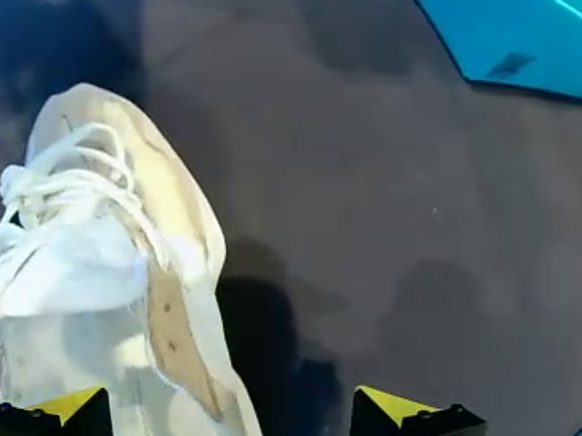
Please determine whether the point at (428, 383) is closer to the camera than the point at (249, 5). Yep
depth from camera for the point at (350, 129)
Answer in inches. 9.8 inches
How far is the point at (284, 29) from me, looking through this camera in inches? 10.4 inches
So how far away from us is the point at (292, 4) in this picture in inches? 10.8 inches
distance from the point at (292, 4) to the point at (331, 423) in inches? 13.8 inches
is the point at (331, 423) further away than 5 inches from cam Yep
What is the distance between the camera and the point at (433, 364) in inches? 8.7 inches
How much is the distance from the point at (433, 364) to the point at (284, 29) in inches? 11.6 inches
